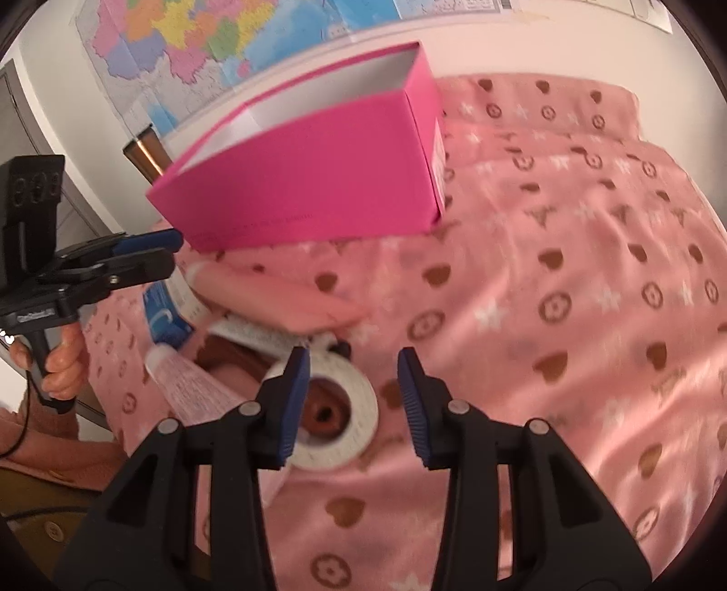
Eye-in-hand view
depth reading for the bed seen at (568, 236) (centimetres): 14.5
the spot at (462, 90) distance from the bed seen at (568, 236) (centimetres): 25.3
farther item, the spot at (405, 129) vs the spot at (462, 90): spot at (462, 90)
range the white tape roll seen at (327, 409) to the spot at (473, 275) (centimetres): 11.3
